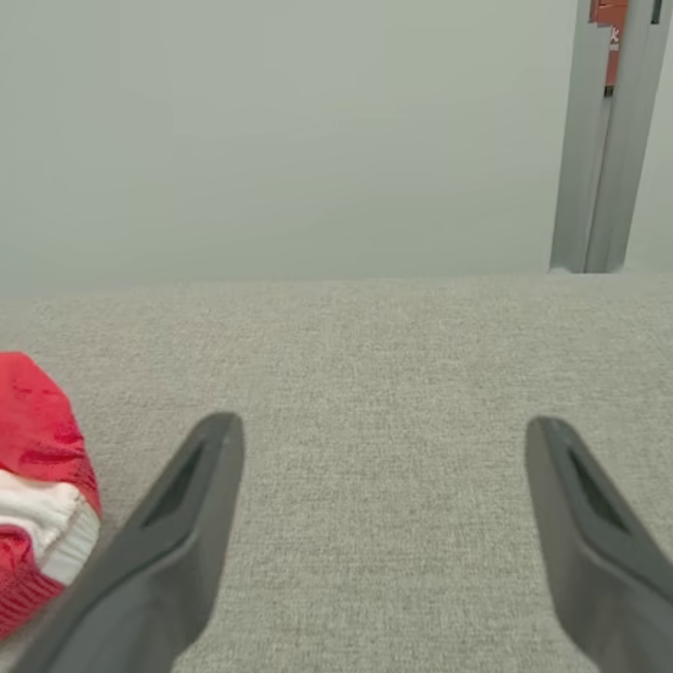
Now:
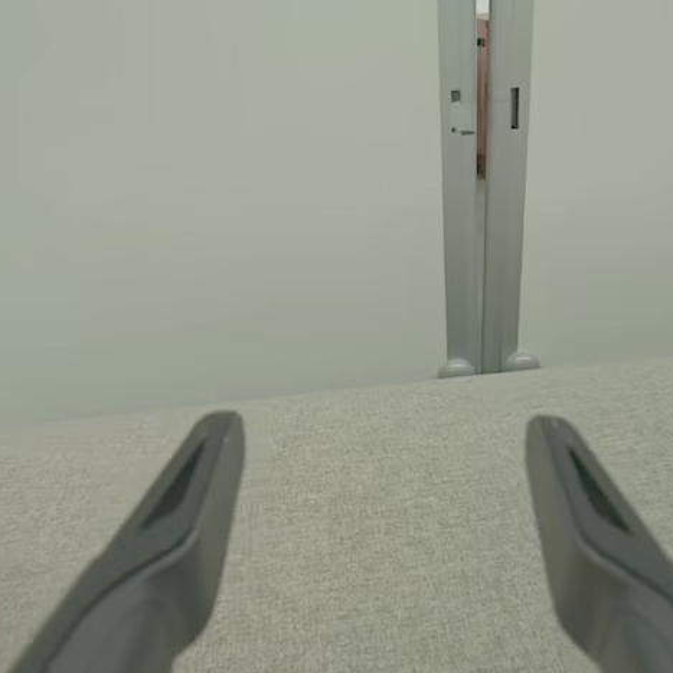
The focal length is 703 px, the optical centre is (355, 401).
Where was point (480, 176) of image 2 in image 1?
[611, 71]
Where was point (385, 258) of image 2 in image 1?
[501, 155]
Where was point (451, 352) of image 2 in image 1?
[555, 260]
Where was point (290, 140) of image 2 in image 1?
[418, 20]
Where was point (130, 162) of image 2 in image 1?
[253, 33]
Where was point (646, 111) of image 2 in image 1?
out of view
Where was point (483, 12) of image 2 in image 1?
out of view
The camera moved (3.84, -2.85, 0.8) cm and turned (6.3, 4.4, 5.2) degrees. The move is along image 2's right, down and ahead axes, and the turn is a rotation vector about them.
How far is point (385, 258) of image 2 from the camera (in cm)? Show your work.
In image 1: (501, 155)
Lens distortion: small
Corrected for the turn = (501, 155) rotated by (-6.3, -4.4, -5.2) degrees = (423, 232)
Shift in x = 423 - 385 = 38 px
Pixels from centre = 423 - 355 = 68 px
Depth = (focal length * move right - pixels from centre * move ahead) / shift = (703 * 3.84 - 68 * 0.8) / 38 = (2699.52 - 54.4) / 38 = 2645.12 / 38 = 69.6 cm
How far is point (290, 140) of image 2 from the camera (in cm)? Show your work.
In image 1: (418, 20)
Lens distortion: small
Corrected for the turn = (418, 20) rotated by (-6.3, -4.4, -5.2) degrees = (333, 114)
Shift in x = 333 - 290 = 43 px
Pixels from centre = 333 - 355 = -22 px
Depth = (focal length * move right - pixels from centre * move ahead) / shift = (703 * 3.84 - (-22) * 0.8) / 43 = (2699.52 - (-17.6)) / 43 = 2717.12 / 43 = 63.2 cm
